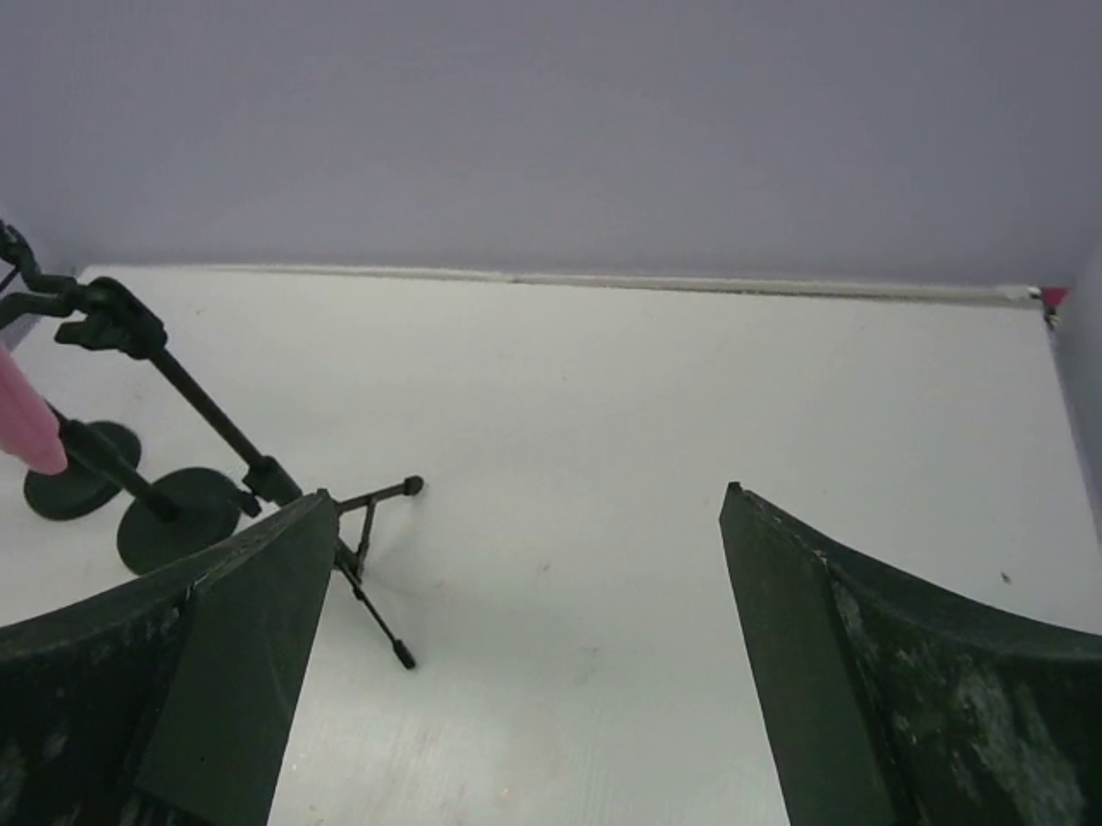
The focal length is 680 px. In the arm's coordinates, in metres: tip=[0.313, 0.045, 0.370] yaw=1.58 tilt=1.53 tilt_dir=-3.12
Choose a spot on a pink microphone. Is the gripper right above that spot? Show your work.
Pink microphone: at (28, 422)
Spot straight below the gripper: (631, 789)
Gap right in the picture ≈ -0.314 m
Gap up in the picture ≈ 0.155 m
Picture right, in the arm's axes = (cos(yaw), sin(yaw)) = (cos(1.58), sin(1.58)) = (-0.009, 1.000)
Picture up, in the arm's axes = (-sin(yaw), cos(yaw)) = (-1.000, -0.009)
Move = gap right × picture right + gap up × picture up = -0.314 × (-0.009, 1.000) + 0.155 × (-1.000, -0.009) = (-0.152, -0.315) m
Target = tip + move = (0.313, 0.045) + (-0.152, -0.315) = (0.161, -0.270) m
Distance to move = √((-0.152)² + (-0.315)²) = 0.350 m
Lined up (within 0.02 m)? 0.350 ≥ 0.02, so no
